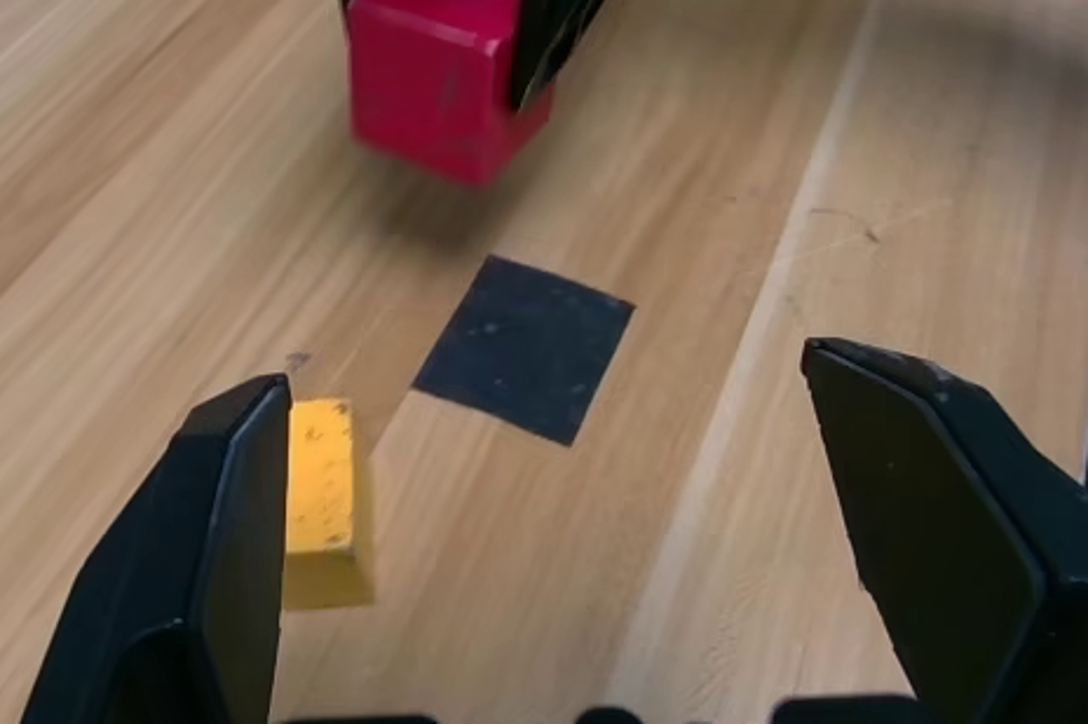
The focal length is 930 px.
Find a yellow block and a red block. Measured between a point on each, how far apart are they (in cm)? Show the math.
Yellow block: at (329, 544), depth ≈ 20.6 cm
Red block: at (432, 24), depth ≈ 22.6 cm
Gap in the image plane ≈ 12.5 cm
Depth gap = 22.6 − 20.6 = 2.0 cm
Straight-line distance = √(gap in the image plane² + depth gap²) = √(12.5² + 2.0²) = 12.7 cm
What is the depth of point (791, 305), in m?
0.278
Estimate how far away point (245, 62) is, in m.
0.358
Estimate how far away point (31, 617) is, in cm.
23.7
